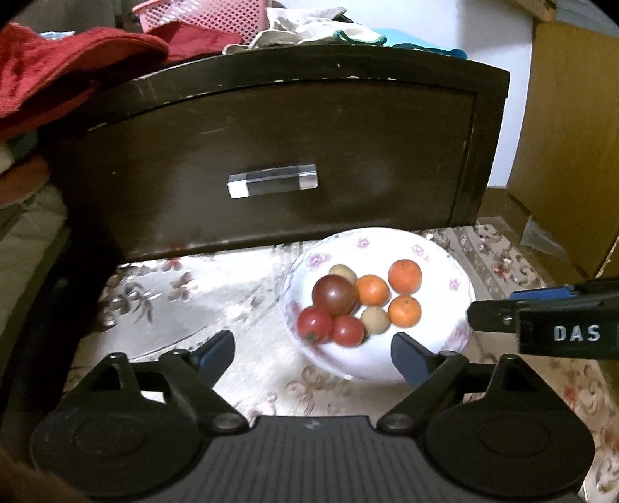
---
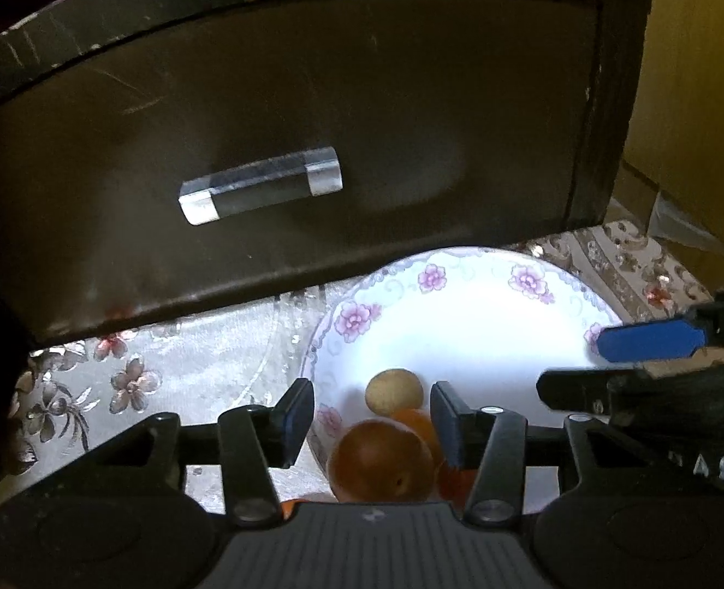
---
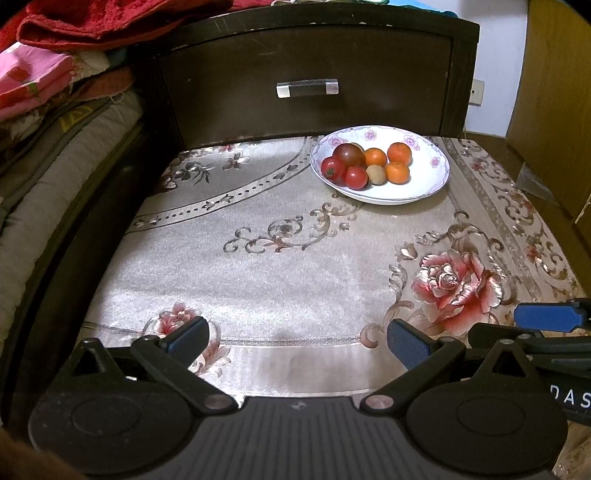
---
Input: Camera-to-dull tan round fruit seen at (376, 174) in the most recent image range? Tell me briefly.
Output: The depth is 0.312 m.
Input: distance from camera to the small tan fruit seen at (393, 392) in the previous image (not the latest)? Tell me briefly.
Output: Close to 0.193 m.
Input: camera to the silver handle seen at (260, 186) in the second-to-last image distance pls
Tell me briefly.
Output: 0.206 m, roughly.
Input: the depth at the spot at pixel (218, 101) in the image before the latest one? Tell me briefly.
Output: It's about 0.183 m away.
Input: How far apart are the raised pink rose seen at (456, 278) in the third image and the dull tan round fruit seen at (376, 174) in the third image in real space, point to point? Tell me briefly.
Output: About 0.155 m apart.
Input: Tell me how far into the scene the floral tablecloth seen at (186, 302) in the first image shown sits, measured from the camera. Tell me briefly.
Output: About 0.296 m from the camera.
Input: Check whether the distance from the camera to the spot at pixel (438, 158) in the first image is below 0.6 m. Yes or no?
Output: Yes.
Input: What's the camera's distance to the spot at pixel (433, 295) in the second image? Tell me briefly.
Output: I'd say 0.251 m.
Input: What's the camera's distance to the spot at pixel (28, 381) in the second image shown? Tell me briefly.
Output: Depth: 0.236 m.
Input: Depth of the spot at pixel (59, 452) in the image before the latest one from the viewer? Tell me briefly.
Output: About 0.201 m from the camera.
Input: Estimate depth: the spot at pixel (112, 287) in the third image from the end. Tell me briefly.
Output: About 0.311 m from the camera.
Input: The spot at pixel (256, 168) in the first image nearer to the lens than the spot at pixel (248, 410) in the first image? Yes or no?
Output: No.
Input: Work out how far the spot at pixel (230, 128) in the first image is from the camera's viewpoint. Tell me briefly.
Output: 0.246 m from the camera.
